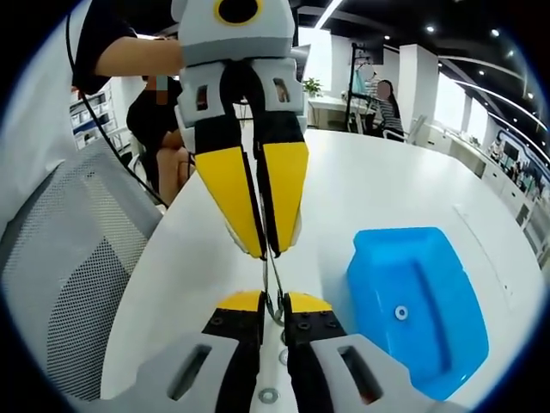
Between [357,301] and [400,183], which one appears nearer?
[357,301]

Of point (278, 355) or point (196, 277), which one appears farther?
point (196, 277)

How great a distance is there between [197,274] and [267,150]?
0.154 m

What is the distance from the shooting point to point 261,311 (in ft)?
0.265

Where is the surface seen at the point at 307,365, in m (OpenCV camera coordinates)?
(0.011, 0.054, 0.045)

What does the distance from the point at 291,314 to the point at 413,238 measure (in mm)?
158

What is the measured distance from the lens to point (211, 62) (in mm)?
88

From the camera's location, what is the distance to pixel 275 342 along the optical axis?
4.73 inches

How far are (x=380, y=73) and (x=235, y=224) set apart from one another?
4.750m

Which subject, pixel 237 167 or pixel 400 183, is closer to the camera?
pixel 237 167

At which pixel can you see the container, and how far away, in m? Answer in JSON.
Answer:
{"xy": [417, 301], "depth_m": 0.130}

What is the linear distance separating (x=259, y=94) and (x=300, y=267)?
6.25 inches

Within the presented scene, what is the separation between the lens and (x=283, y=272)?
0.175m

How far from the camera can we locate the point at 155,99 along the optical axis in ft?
1.892

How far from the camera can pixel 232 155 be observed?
72 mm

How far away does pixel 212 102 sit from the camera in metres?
0.080

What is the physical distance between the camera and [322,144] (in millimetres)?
478

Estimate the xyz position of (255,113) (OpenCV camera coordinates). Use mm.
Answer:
(-11, -51, 86)
